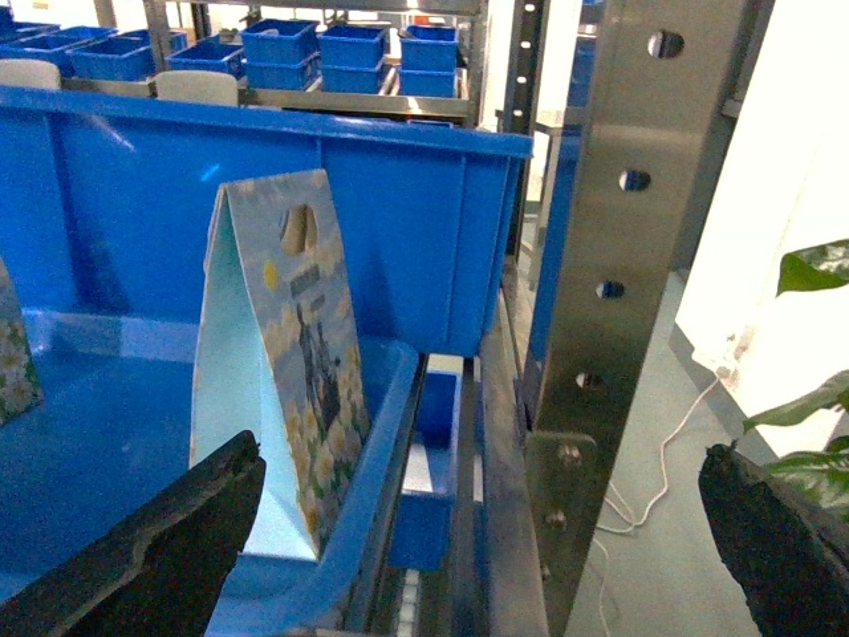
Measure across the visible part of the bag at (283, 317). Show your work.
True size ≈ 16.6 cm
Endpoints: (274, 555), (289, 175)
Size in pixels = √((289 - 274)² + (555 - 175)²) = 380 px
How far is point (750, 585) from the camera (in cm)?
8.7
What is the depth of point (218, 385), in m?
0.20
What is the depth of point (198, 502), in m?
0.08
